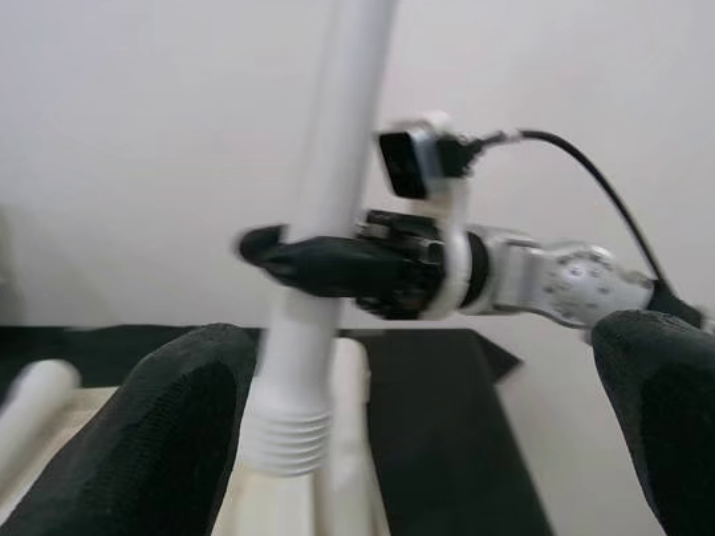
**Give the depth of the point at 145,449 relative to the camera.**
66 millimetres.

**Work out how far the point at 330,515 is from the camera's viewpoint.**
405 millimetres.

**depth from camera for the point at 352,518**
395 millimetres.

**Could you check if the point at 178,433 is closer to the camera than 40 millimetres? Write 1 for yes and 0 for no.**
0

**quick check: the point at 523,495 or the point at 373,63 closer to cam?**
The point at 373,63.

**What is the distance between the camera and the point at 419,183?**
308 millimetres.

